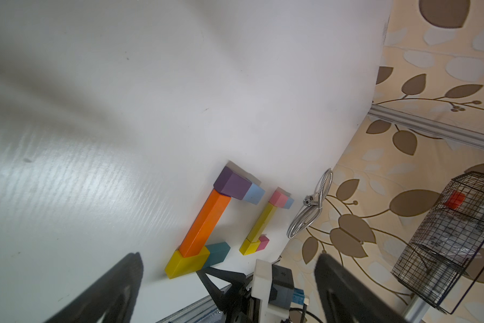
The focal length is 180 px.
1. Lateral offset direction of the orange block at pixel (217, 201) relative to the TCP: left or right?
Left.
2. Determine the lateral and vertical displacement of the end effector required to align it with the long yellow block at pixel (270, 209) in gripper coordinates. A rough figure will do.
Right: 3 in, down: 7 in.
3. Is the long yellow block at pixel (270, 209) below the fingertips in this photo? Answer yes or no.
No.
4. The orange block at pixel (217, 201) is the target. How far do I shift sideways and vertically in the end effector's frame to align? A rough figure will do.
Left: 1 in, down: 2 in.
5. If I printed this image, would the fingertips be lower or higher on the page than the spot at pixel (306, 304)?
Higher.
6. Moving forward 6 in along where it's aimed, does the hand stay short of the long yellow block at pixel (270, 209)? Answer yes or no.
Yes.
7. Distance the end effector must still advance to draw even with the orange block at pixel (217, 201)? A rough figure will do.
5 in.
